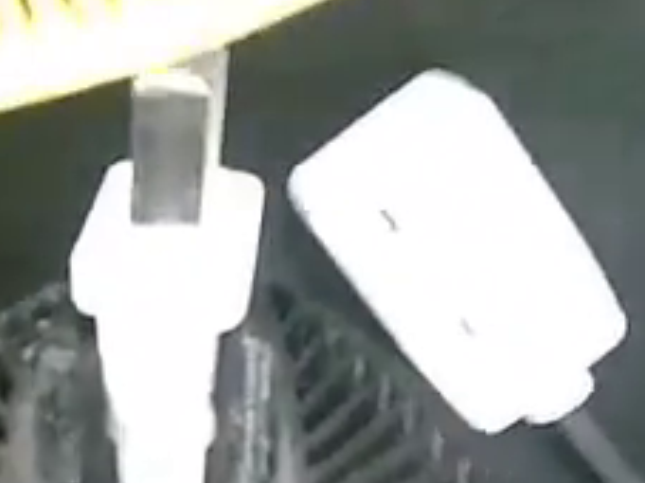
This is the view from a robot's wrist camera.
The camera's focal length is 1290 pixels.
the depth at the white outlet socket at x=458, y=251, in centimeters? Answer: 18.3 centimeters.
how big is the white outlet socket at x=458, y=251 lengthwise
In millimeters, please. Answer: 55 millimeters.
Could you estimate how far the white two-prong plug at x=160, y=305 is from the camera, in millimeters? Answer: 118 millimeters.
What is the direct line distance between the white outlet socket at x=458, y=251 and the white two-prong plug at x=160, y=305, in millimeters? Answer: 75 millimeters.
